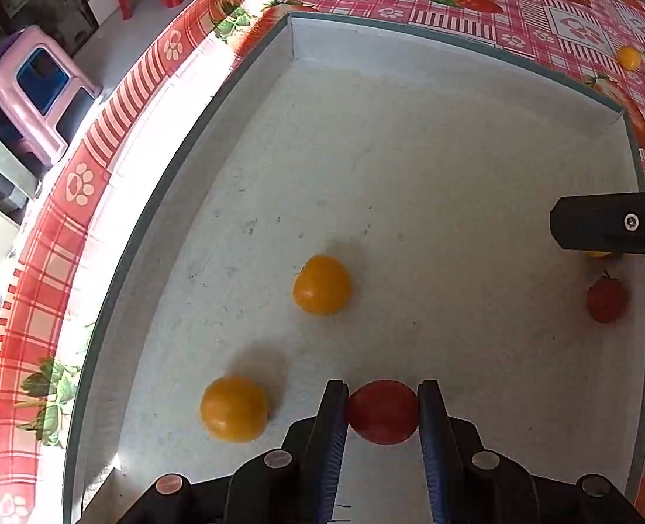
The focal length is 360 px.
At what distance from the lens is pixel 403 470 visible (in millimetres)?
114

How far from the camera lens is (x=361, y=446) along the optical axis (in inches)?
4.68

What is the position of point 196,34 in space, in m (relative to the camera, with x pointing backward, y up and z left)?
(-0.180, 0.139, 0.082)

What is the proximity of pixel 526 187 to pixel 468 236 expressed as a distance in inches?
1.84

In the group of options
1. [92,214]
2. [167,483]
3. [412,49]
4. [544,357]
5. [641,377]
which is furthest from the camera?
[412,49]

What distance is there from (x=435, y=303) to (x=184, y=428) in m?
0.114

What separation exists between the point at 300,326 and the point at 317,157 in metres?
0.082

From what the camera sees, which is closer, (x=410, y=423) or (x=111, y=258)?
(x=410, y=423)

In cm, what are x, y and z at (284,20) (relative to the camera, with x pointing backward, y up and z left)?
(-17.6, 14.0, 2.8)

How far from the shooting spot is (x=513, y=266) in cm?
14.1

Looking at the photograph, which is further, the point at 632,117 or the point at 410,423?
the point at 632,117

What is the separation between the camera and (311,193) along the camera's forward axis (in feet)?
0.532

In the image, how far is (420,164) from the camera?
16.5 centimetres

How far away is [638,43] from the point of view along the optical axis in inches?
8.92

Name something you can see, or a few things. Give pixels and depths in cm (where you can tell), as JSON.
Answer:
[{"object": "stem", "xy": [607, 274], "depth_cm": 13.3}, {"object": "red cherry tomato", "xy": [383, 414], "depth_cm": 10.4}, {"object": "pink stool", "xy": [35, 87]}, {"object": "shallow white tray", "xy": [438, 52], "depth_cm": 17.1}]

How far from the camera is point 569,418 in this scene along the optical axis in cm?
11.3

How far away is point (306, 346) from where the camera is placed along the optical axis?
0.136m

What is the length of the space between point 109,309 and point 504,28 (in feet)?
1.044
